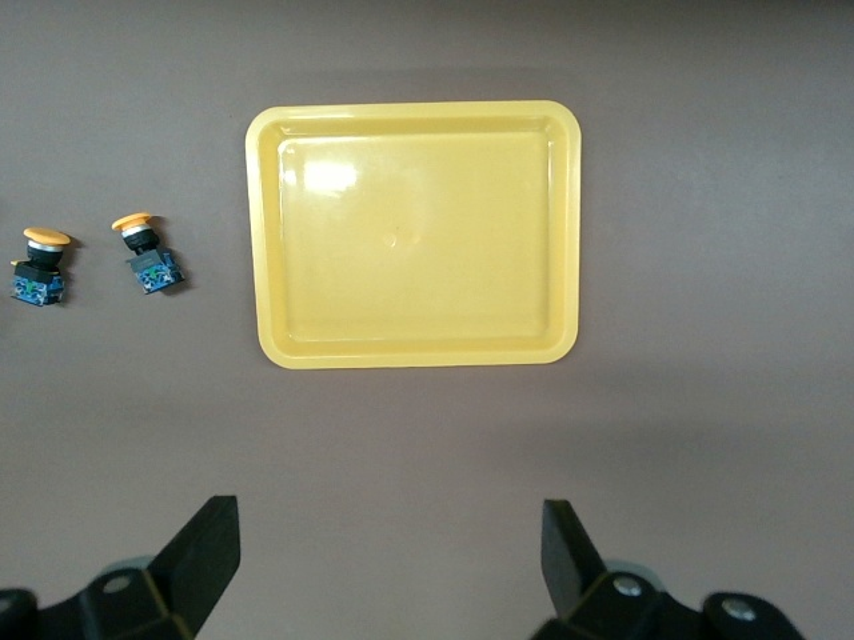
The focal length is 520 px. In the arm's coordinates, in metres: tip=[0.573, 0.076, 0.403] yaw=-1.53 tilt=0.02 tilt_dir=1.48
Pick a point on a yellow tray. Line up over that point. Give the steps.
Yellow tray: pixel (414, 347)
Where the gripper would land: (422, 334)
Gap right in the image ≈ -0.010 m
Gap up in the image ≈ -0.013 m
Image right, in the arm's axes = (cos(yaw), sin(yaw)) = (cos(-1.53), sin(-1.53)) = (0.041, -0.999)
Image up, in the arm's axes = (-sin(yaw), cos(yaw)) = (0.999, 0.041)
Move = gap right × image right + gap up × image up = -0.010 × (0.041, -0.999) + (-0.013) × (0.999, 0.041) = (-0.013, 0.009) m
New position = tip + move = (0.573, 0.076) + (-0.013, 0.009) = (0.560, 0.085) m
Length of the move = √((-0.013)² + 0.009²) = 0.016 m
Lined up before the move (within 0.02 m)? 0.016 < 0.02, so yes
